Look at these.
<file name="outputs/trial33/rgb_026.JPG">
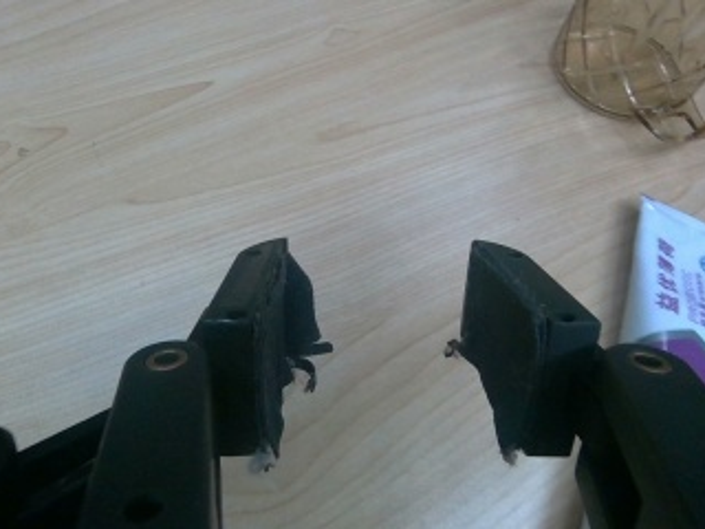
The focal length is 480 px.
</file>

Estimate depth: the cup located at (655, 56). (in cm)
Around 22.1 centimeters.
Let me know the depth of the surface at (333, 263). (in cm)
Around 20.0 centimeters.
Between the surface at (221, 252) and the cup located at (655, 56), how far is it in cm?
Around 21.3 centimeters.
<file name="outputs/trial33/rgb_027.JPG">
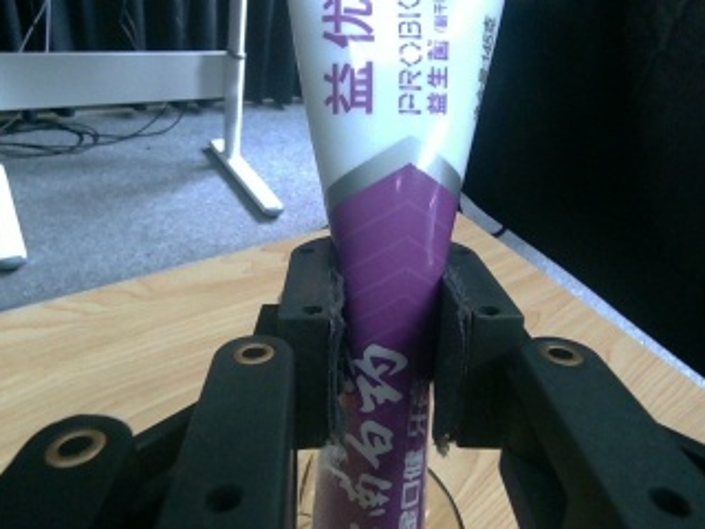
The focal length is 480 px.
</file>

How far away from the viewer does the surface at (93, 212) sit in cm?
Around 137.8 centimeters.
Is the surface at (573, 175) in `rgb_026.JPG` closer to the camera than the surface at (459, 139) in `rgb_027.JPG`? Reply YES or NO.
NO.
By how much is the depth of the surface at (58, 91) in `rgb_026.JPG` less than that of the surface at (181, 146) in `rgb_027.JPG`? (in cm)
155.3 centimeters.
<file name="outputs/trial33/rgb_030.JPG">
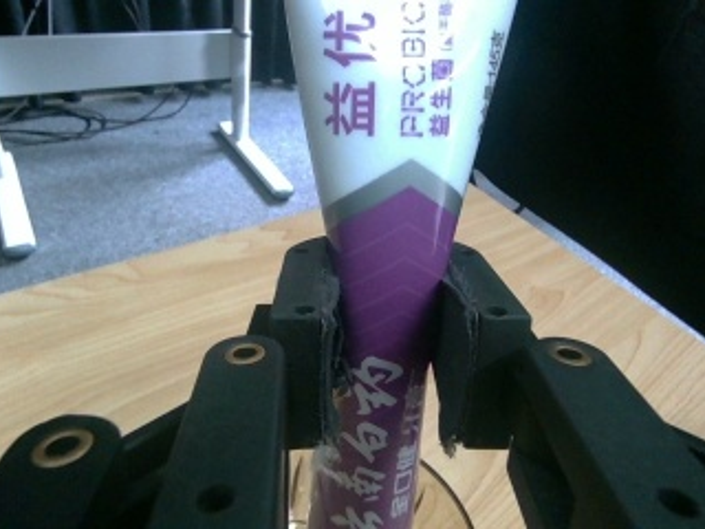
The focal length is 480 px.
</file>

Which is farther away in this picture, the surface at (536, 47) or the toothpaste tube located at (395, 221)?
The surface at (536, 47).
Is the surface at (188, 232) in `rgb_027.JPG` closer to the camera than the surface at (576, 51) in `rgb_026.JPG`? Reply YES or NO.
NO.
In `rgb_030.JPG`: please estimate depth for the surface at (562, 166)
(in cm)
Around 122.2 centimeters.
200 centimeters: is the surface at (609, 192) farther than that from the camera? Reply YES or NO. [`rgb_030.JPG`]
NO.
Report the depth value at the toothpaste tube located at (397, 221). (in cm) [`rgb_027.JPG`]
Around 8.2 centimeters.
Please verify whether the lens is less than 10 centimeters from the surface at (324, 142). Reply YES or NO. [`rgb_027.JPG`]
YES.
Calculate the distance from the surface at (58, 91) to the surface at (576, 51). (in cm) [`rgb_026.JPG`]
Around 25.5 centimeters.
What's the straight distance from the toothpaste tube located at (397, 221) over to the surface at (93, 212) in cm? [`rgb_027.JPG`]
Around 151.5 centimeters.
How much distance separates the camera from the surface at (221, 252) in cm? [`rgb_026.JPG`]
Around 19.9 centimeters.
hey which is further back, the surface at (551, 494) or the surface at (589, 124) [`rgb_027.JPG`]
The surface at (589, 124).
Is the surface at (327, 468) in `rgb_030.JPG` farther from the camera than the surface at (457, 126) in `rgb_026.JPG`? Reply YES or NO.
NO.
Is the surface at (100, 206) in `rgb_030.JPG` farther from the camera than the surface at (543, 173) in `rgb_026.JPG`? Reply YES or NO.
YES.
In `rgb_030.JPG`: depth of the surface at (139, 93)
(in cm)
Around 192.7 centimeters.
